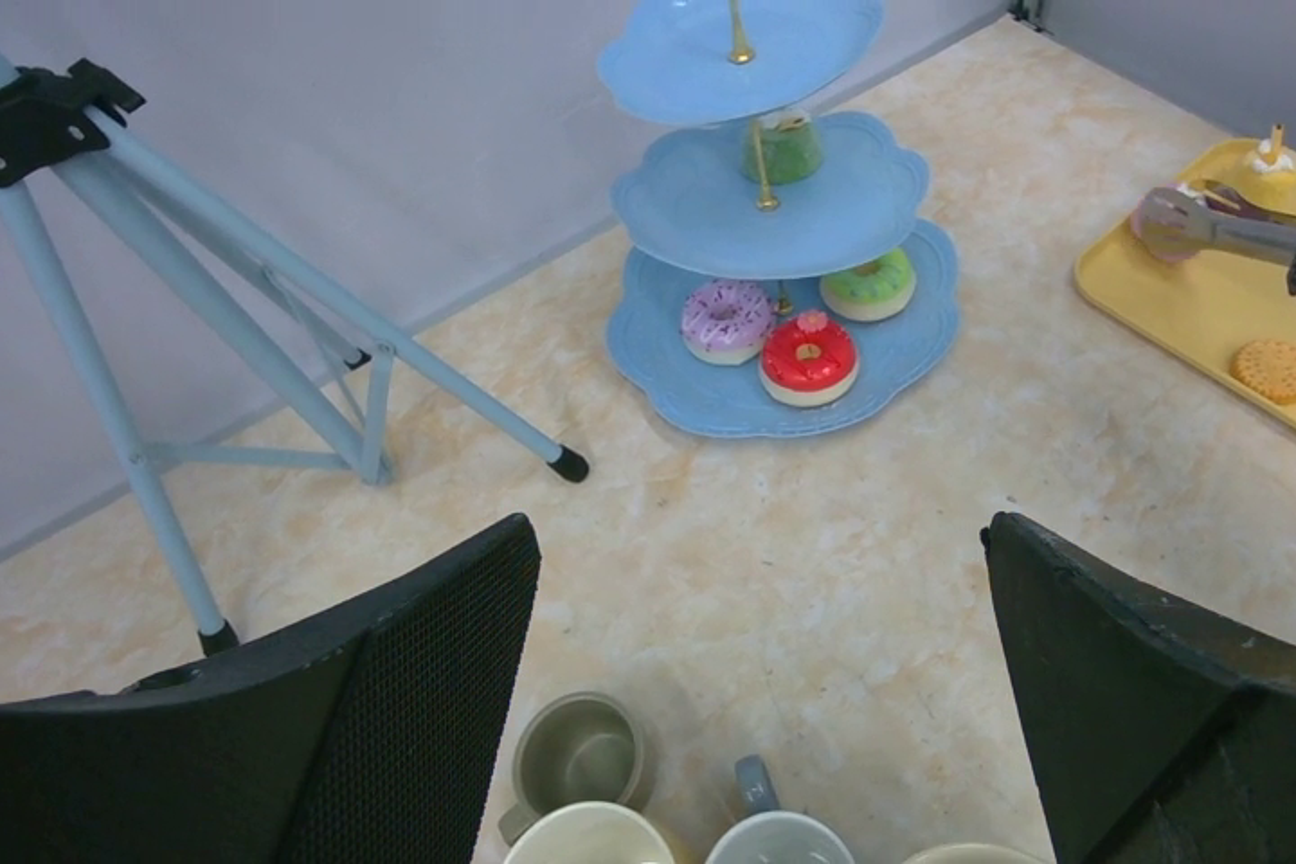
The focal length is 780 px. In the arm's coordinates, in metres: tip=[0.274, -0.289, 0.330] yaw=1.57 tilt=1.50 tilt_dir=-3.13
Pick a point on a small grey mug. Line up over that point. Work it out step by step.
Small grey mug: pixel (582, 751)
Spot straight below the gripper: (839, 823)
Offset right in the image ~ -0.138 m
Offset up in the image ~ 0.037 m
Image right, in the arm's axes = (cos(yaw), sin(yaw)) = (cos(1.57), sin(1.57)) = (0.001, 1.000)
Image up, in the arm's axes = (-sin(yaw), cos(yaw)) = (-1.000, 0.001)
Move = offset right * image right + offset up * image up = -0.138 * (0.001, 1.000) + 0.037 * (-1.000, 0.001) = (-0.037, -0.138) m
Target = tip + move = (0.274, -0.289) + (-0.037, -0.138) = (0.237, -0.427) m
Distance to move = sqrt((-0.037)**2 + (-0.138)**2) = 0.143 m
Lined up already (within 0.02 m)? 0.143 >= 0.02, so no
